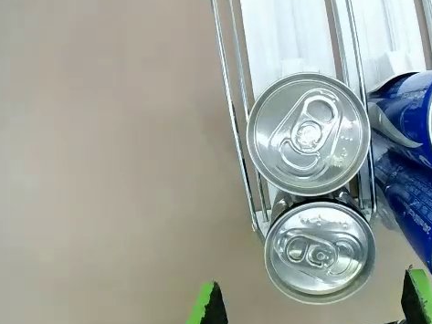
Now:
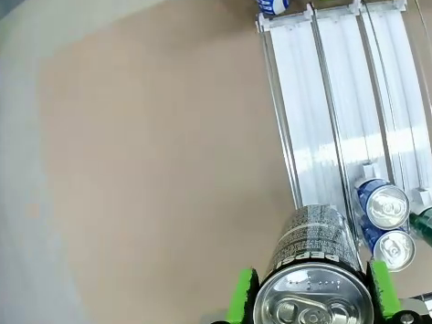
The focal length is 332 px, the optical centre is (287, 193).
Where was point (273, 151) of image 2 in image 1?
[208, 34]
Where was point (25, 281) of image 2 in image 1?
out of view
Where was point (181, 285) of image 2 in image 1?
[68, 274]
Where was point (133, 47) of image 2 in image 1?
out of view
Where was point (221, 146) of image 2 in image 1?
[119, 33]
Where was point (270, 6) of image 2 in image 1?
out of view
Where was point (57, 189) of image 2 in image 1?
out of view
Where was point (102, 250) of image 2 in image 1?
out of view
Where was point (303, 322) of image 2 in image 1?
moved
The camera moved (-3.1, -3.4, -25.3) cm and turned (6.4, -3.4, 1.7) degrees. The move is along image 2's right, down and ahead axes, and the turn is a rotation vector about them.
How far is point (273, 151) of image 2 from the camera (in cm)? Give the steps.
In image 1: (208, 34)
Lens distortion: too large to triangulate
Depth by eye ≈ 51.1 cm
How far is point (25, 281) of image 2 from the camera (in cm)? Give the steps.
In image 1: out of view, so can't triangulate
Depth by eye ≈ 144.3 cm
